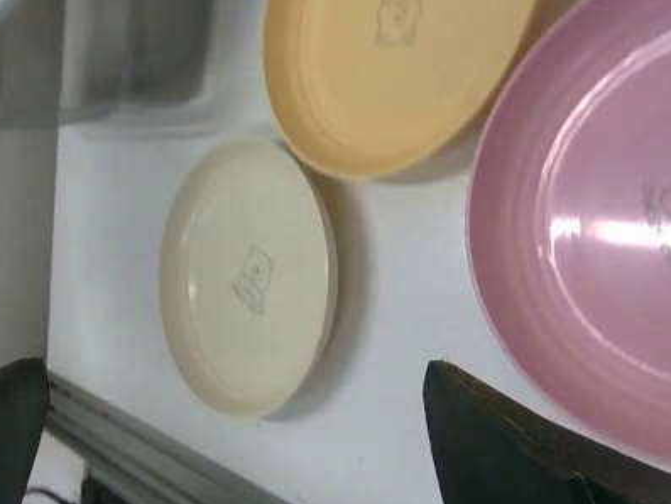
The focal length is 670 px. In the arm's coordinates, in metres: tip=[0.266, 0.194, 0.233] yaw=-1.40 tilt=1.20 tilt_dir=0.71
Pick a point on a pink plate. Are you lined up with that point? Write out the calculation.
Pink plate: pixel (624, 217)
Where the gripper would land if lowered straight down: (649, 353)
Offset right in the image ≈ -0.008 m
Offset up in the image ≈ 0.058 m
Image right, in the arm's axes = (cos(yaw), sin(yaw)) = (cos(-1.40), sin(-1.40)) = (0.170, -0.985)
Image up, in the arm's axes = (-sin(yaw), cos(yaw)) = (0.985, 0.170)
Move = offset right * image right + offset up * image up = -0.008 * (0.170, -0.985) + 0.058 * (0.985, 0.170) = (0.056, 0.018) m
New position = tip + move = (0.266, 0.194) + (0.056, 0.018) = (0.322, 0.212) m
Distance to move = sqrt(0.056^2 + 0.018^2) = 0.059 m
Lined up (within 0.02 m)? 0.059 >= 0.02, so no
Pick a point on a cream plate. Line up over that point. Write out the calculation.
Cream plate: pixel (249, 252)
Where the gripper would land if lowered straight down: (649, 353)
Offset right in the image ≈ -0.272 m
Offset up in the image ≈ 0.065 m
Image right, in the arm's axes = (cos(yaw), sin(yaw)) = (cos(-1.40), sin(-1.40)) = (0.170, -0.985)
Image up, in the arm's axes = (-sin(yaw), cos(yaw)) = (0.985, 0.170)
Move = offset right * image right + offset up * image up = -0.272 * (0.170, -0.985) + 0.065 * (0.985, 0.170) = (0.018, 0.279) m
New position = tip + move = (0.266, 0.194) + (0.018, 0.279) = (0.284, 0.473) m
Distance to move = sqrt(0.018^2 + 0.279^2) = 0.280 m
Already lined up (within 0.02 m)? 0.280 >= 0.02, so no
